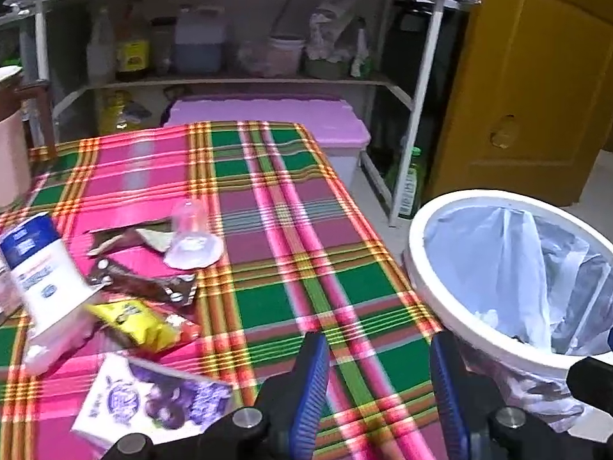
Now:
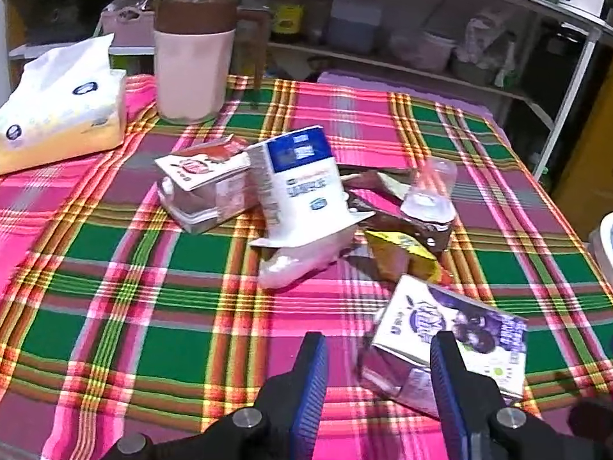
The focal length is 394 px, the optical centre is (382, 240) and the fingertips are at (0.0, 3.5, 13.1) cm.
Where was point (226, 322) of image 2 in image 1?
[10, 411]
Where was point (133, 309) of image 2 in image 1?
out of view
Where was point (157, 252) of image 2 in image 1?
out of view
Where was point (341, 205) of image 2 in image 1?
[75, 284]
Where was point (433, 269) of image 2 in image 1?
[157, 333]
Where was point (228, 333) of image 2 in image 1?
[11, 420]
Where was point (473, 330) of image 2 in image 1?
[165, 404]
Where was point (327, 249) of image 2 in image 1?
[72, 329]
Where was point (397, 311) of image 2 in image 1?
[97, 394]
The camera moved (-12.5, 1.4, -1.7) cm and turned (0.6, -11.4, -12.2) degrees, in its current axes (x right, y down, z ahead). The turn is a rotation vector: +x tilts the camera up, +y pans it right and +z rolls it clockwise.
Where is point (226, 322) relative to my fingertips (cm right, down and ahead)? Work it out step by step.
In image 1: (10, 411)
Lens distortion: too large to triangulate
Estimated depth ≈ 19.6 cm
Right of the camera ≈ -8.3 cm
Down from the camera ≈ 4.4 cm
Offset = (right, down, depth) - fingertips = (-8.3, 4.4, 19.6) - (0.0, 3.5, 13.1) = (-8.3, 0.9, 6.5) cm
Between the fingers? no
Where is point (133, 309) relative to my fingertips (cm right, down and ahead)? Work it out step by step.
In image 1: out of view, so can't triangulate
Estimated depth ≈ 18.3 cm
Right of the camera ≈ -13.7 cm
Down from the camera ≈ 3.8 cm
Offset = (right, down, depth) - fingertips = (-13.7, 3.8, 18.3) - (0.0, 3.5, 13.1) = (-13.7, 0.3, 5.2) cm
Between the fingers? no
